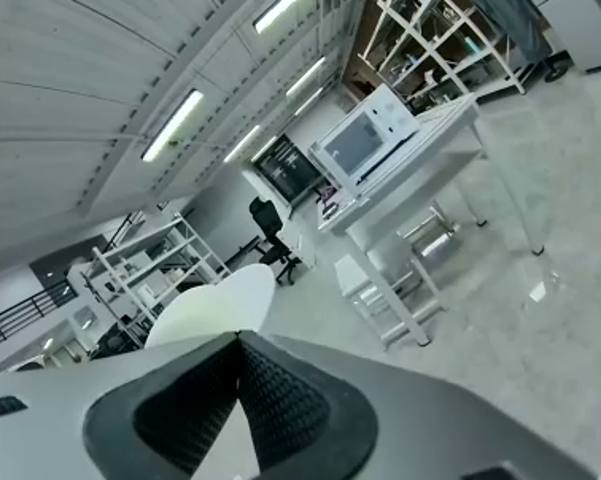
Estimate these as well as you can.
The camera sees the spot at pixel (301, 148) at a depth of 507.5 centimeters.
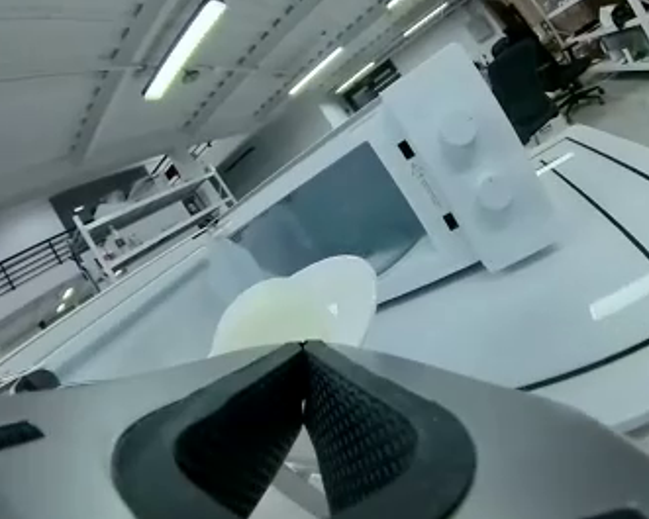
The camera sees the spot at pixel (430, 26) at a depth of 363.7 centimeters.
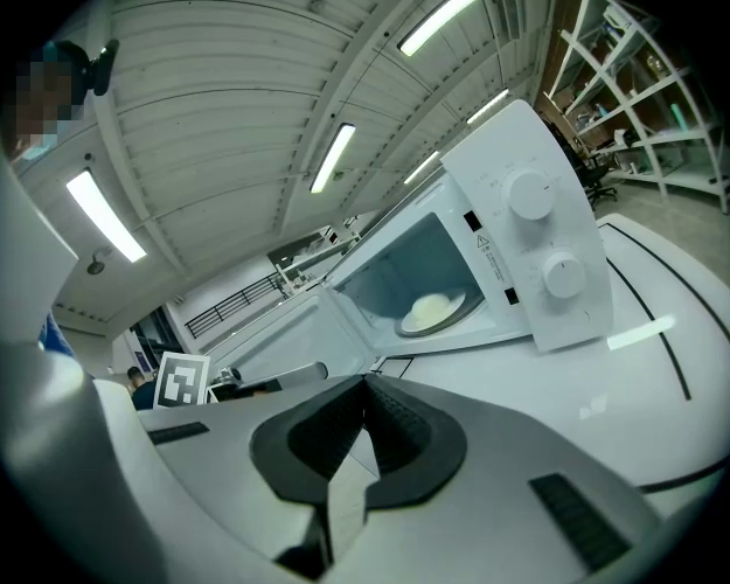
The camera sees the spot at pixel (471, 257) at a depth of 19.2 centimeters.
